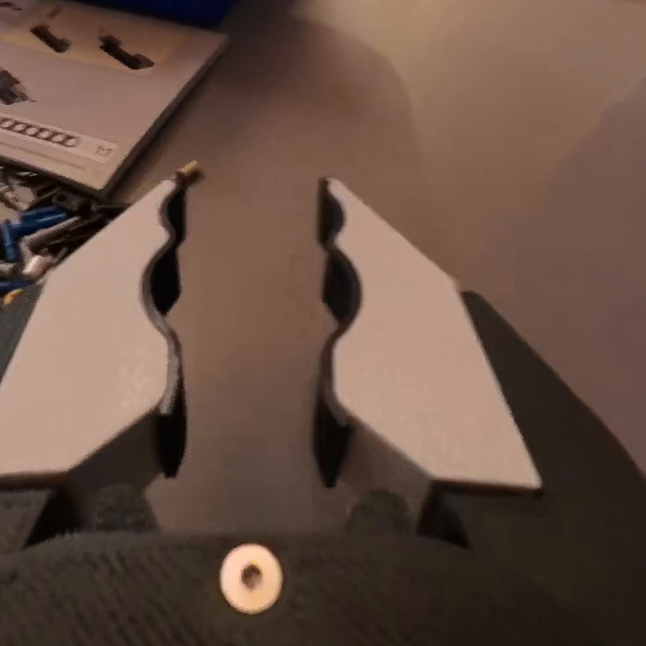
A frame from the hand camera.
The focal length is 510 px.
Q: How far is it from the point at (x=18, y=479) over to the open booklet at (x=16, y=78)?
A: Roughly 26.1 centimetres in a straight line.
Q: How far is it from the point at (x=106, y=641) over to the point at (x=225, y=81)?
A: Roughly 25.5 centimetres in a straight line.
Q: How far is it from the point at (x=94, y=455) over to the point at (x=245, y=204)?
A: Roughly 16.5 centimetres in a straight line.
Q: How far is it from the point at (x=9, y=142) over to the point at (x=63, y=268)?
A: Roughly 17.3 centimetres in a straight line.
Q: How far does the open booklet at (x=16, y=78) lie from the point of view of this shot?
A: 23.3 centimetres or so.
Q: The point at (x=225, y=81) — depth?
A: Depth: 24.7 centimetres.
